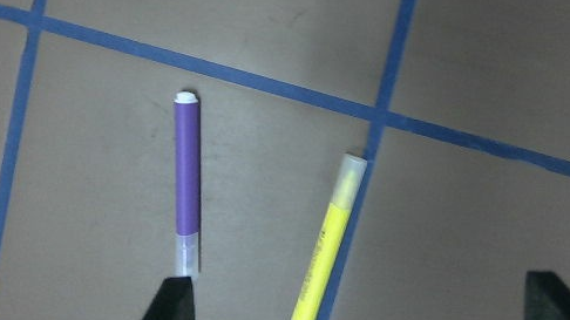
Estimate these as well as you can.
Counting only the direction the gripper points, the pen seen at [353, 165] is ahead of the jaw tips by twenty-one centimetres.
